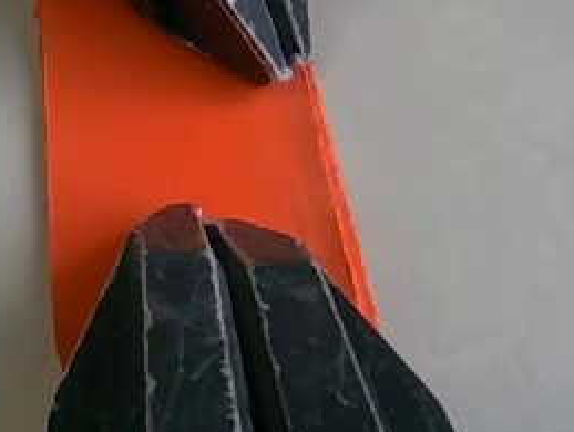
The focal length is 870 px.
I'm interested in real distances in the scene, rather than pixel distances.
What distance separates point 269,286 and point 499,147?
0.05 meters

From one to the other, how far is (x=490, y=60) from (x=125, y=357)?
2.95 inches

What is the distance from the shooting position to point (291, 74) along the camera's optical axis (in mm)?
117

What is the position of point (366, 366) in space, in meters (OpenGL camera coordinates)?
(0.006, -0.012, -0.072)

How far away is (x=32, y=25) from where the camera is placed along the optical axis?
0.12 m

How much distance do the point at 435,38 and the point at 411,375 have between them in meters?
0.06

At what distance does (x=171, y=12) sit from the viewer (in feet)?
0.37

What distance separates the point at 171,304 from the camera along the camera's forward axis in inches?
2.83

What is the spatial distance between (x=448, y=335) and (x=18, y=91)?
2.52 inches

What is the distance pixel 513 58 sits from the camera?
123 millimetres

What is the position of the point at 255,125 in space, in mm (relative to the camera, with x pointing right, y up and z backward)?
(-4, 12, -115)

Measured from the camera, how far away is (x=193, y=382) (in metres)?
0.07

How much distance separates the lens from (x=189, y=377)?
2.59 inches

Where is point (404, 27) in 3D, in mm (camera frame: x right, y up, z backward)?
(16, 26, -123)

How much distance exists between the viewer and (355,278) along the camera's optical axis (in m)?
0.11

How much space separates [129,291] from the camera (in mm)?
73

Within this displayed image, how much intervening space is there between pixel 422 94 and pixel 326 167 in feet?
0.06
